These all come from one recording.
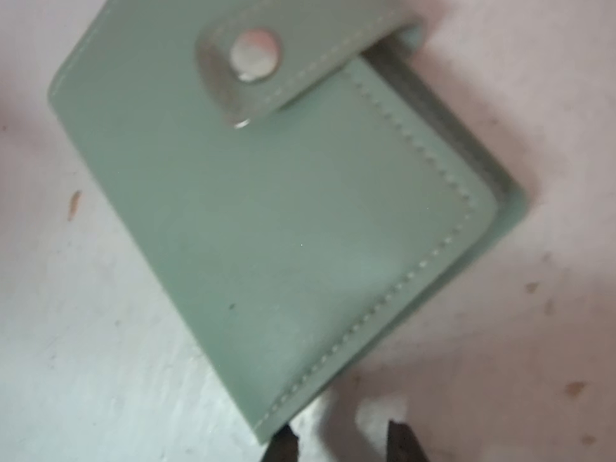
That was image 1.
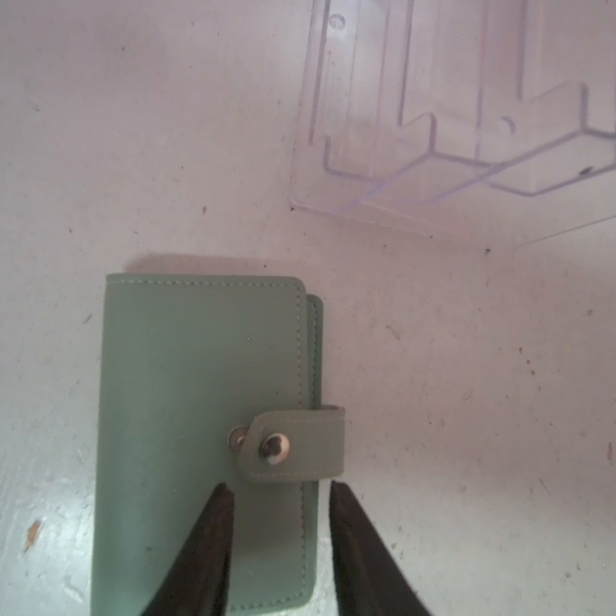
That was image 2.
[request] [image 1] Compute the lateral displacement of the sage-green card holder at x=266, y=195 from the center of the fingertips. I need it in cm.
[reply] Left: 1.4 centimeters
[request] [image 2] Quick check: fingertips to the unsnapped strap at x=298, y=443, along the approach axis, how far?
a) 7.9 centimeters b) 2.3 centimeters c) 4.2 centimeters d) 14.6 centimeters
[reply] b
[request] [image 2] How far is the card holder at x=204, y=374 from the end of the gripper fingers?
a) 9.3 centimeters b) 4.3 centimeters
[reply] b
